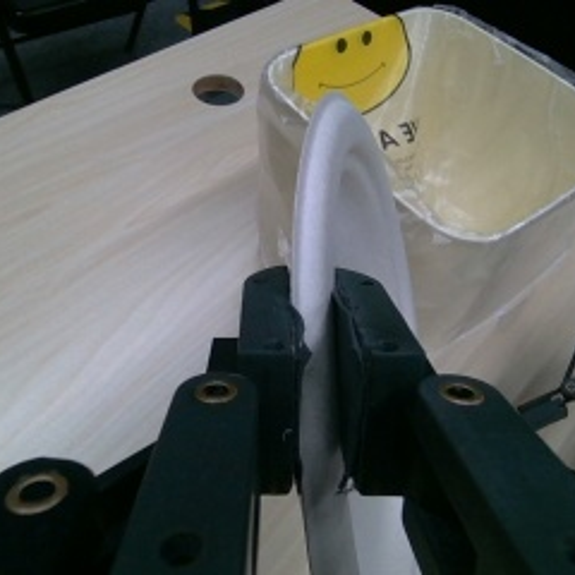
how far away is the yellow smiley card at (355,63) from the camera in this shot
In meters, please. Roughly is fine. 0.32
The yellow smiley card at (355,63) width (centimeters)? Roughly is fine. 5
